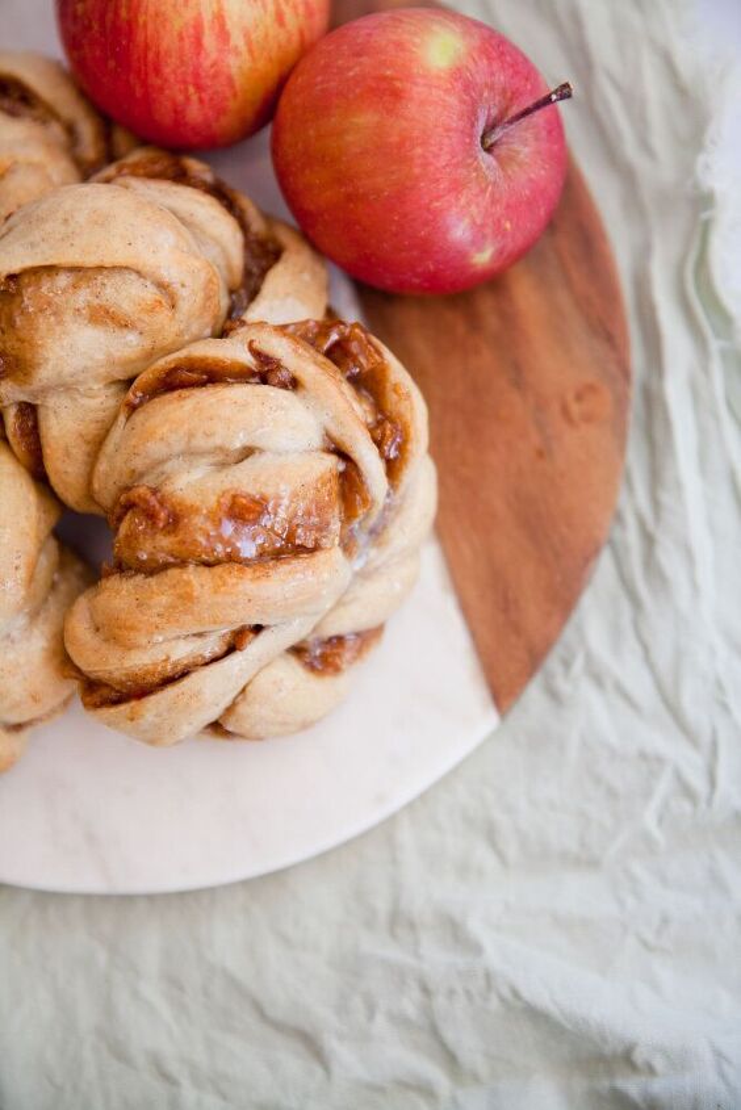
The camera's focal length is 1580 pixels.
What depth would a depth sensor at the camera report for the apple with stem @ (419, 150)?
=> 384 mm
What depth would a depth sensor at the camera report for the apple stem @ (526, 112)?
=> 388 mm
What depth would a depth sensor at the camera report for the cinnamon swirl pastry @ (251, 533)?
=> 355 mm
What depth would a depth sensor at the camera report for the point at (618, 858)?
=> 441 mm
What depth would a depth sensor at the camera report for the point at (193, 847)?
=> 417 mm
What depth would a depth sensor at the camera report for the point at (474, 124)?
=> 388 mm
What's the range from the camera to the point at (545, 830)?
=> 442 mm
